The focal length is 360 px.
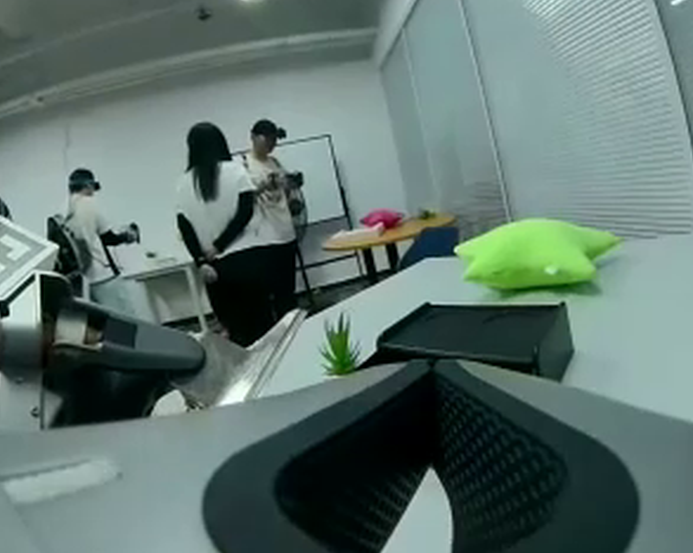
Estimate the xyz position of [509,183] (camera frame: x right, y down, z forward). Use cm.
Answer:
(76.9, -43.1, 153.3)

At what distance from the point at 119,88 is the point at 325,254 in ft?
9.25

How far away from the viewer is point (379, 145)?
3456 millimetres

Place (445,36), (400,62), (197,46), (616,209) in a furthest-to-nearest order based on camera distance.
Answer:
(197,46) → (400,62) → (445,36) → (616,209)

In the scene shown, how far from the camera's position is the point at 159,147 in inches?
136.76

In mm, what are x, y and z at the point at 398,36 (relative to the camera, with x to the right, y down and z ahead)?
(339, -1921, 2450)

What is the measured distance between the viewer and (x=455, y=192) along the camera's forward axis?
2.24m

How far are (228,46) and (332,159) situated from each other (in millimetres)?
1470

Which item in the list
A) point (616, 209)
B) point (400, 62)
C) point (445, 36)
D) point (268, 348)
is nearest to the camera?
point (268, 348)

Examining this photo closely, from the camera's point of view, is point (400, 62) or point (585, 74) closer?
point (585, 74)

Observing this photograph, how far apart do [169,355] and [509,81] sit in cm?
155.5

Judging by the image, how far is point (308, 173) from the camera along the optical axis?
339.4 cm

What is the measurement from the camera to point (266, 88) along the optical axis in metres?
3.39

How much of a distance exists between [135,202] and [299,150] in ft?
5.85

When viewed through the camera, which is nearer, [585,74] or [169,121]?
[585,74]

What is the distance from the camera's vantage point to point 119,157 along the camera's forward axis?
348.2 cm

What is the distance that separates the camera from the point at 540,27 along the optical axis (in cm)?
95.1

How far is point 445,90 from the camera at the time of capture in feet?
6.26

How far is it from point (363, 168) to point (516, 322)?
326.6cm

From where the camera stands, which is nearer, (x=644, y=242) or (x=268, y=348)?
(x=268, y=348)

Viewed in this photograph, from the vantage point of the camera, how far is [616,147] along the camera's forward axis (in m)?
0.83

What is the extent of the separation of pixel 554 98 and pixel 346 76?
2855 mm

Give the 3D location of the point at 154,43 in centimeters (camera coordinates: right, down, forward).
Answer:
(-216.1, -227.5, 321.4)
